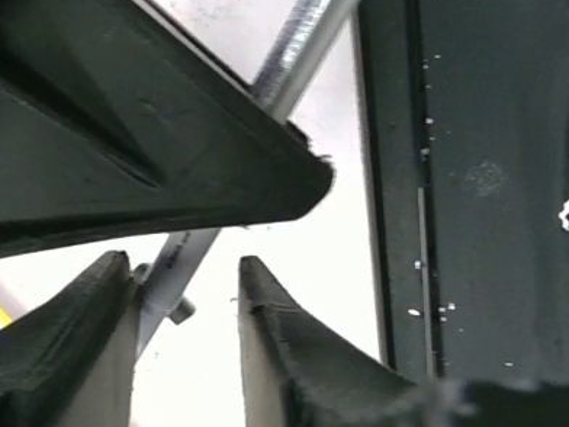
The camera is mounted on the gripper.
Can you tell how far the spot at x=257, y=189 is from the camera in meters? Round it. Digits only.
0.13
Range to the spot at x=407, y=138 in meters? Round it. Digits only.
0.30
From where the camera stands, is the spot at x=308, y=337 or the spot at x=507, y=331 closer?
spot at x=308, y=337
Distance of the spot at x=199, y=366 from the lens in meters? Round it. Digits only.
0.35
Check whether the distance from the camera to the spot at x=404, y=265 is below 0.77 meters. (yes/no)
yes
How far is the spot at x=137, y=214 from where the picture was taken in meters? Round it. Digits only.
0.12
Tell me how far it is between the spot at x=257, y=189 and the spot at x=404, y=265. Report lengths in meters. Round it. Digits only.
0.20
